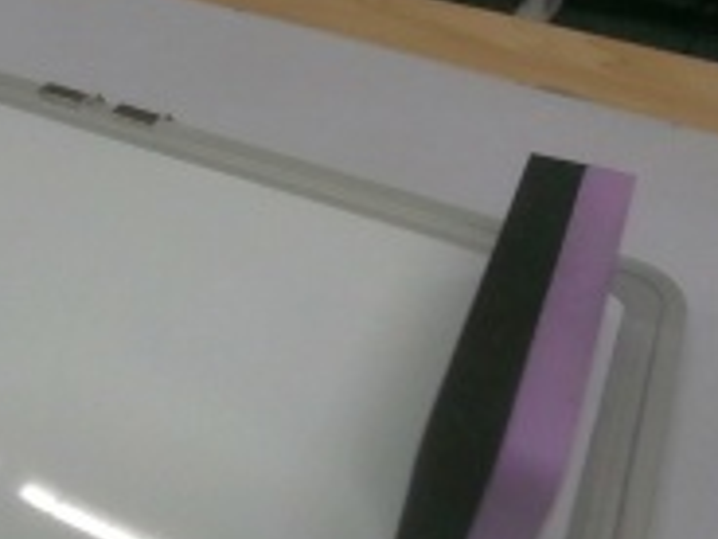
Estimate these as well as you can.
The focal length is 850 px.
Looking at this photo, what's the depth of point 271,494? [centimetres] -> Roughly 21.1 centimetres.
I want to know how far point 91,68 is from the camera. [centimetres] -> Roughly 35.9 centimetres.
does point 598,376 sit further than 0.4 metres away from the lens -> No.
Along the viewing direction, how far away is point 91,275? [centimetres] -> Roughly 25.7 centimetres.
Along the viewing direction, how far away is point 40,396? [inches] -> Roughly 8.8 inches.
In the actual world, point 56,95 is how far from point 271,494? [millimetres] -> Roughly 191 millimetres.
